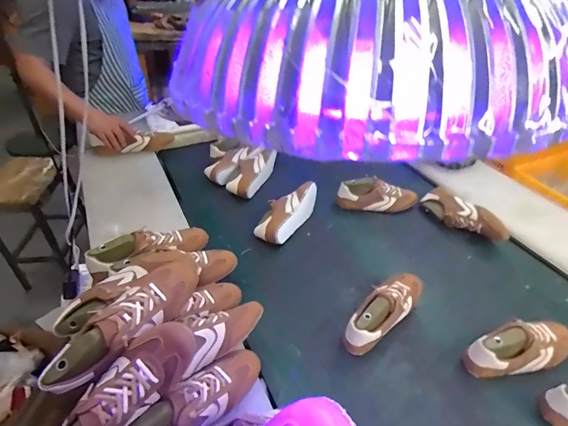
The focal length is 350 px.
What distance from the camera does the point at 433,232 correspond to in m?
1.028

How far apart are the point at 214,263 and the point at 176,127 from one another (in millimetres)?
874

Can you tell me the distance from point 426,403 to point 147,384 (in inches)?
20.04

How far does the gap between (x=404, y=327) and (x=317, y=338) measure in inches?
7.79

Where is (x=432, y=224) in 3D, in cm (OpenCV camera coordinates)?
(45.9, 3.6, 105.9)

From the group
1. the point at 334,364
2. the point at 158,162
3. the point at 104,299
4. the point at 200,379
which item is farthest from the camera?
the point at 158,162

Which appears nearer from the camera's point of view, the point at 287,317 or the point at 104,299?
the point at 104,299

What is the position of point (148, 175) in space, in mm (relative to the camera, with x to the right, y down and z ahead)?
(-495, -136, 1270)

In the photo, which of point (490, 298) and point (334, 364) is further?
point (490, 298)

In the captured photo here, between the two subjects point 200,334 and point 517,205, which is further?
point 517,205

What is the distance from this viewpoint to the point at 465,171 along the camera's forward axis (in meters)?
1.277

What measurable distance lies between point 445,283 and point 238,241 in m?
0.564

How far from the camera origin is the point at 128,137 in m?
1.238

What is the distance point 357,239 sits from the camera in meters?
1.000

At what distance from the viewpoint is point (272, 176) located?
3.997 ft

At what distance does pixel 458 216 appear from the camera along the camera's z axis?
1.031 metres

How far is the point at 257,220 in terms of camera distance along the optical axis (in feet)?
3.363

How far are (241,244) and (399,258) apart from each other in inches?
17.06

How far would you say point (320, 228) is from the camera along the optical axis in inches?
41.25

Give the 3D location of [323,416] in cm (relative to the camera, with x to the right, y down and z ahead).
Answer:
(3.0, 15.6, 26.4)

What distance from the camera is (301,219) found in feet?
3.398

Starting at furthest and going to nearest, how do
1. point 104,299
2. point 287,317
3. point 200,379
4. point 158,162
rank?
point 158,162, point 287,317, point 104,299, point 200,379

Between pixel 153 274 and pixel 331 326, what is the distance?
41.6 cm
